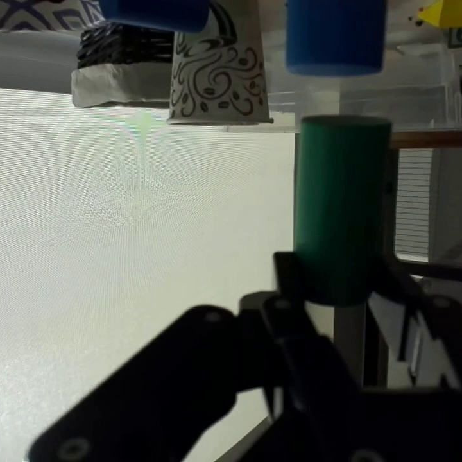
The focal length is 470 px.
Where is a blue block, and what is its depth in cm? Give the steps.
Position in the image: (335, 39)
Opposite edges: (286, 38), (384, 38)
Span in pixels = 384 - 286 = 98 px
Real span ≈ 2.9 cm
Depth = focal length · real span / span in pixels = 470 · 2.9 / 98 = 13.9 cm
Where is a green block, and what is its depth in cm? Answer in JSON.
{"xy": [342, 199], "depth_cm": 14.4}
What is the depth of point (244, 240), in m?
1.062
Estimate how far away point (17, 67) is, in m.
0.624
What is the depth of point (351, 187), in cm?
14.3
